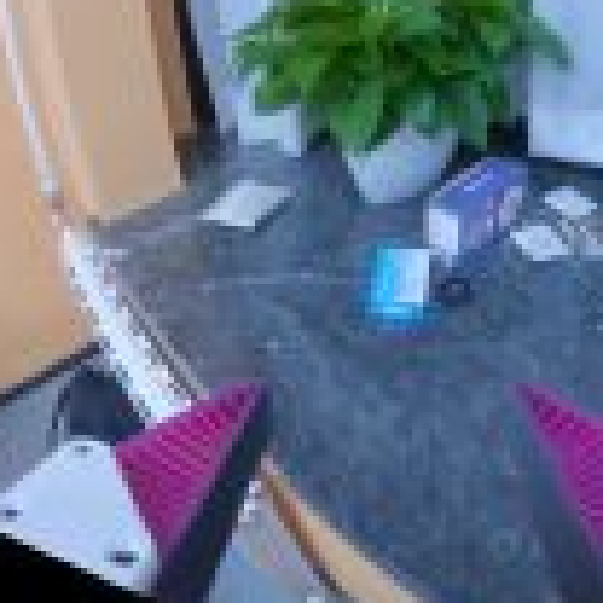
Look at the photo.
Point to the table.
Answer:
[385, 362]
Are the camera and the surface at [78, 176] less than 30 inches apart?
Answer:
No.
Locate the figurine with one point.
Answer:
Not in view.
What's the depth of the surface at [391, 66] in this frame?
Answer:
22.6 inches.
